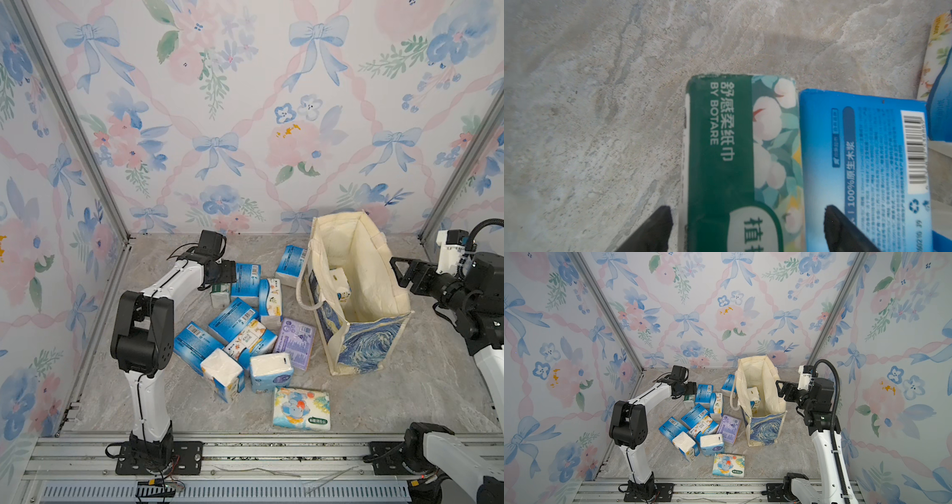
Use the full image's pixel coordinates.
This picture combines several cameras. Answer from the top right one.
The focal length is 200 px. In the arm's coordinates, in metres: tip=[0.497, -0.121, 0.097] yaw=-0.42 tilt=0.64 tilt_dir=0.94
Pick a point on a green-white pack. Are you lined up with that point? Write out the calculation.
Green-white pack: at (730, 166)
Where the gripper would land if it went straight down: (749, 213)
Error right in the picture ~ -0.010 m
Error up in the picture ~ 0.023 m
Picture right, in the arm's axes = (cos(yaw), sin(yaw)) = (cos(-0.42), sin(-0.42)) = (0.913, -0.408)
Picture up, in the arm's axes = (-sin(yaw), cos(yaw)) = (0.408, 0.913)
Move = error right * picture right + error up * picture up = -0.010 * (0.913, -0.408) + 0.023 * (0.408, 0.913) = (0.000, 0.025) m
New position = tip + move = (0.497, -0.121) + (0.000, 0.025) = (0.497, -0.096) m
Length of the move = sqrt(0.000**2 + 0.025**2) = 0.025 m
Lined up (within 0.02 m)? 0.025 >= 0.02, so no
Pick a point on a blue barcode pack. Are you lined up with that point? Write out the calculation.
Blue barcode pack: at (864, 166)
Where the gripper would land if it went straight down: (749, 213)
Error right in the picture ~ 0.068 m
Error up in the picture ~ 0.017 m
Picture right, in the arm's axes = (cos(yaw), sin(yaw)) = (cos(-0.42), sin(-0.42)) = (0.913, -0.408)
Picture up, in the arm's axes = (-sin(yaw), cos(yaw)) = (0.408, 0.913)
Move = error right * picture right + error up * picture up = 0.068 * (0.913, -0.408) + 0.017 * (0.408, 0.913) = (0.069, -0.012) m
New position = tip + move = (0.497, -0.121) + (0.069, -0.012) = (0.566, -0.133) m
Length of the move = sqrt(0.069**2 + (-0.012)**2) = 0.070 m
Lined up (within 0.02 m)? 0.070 >= 0.02, so no
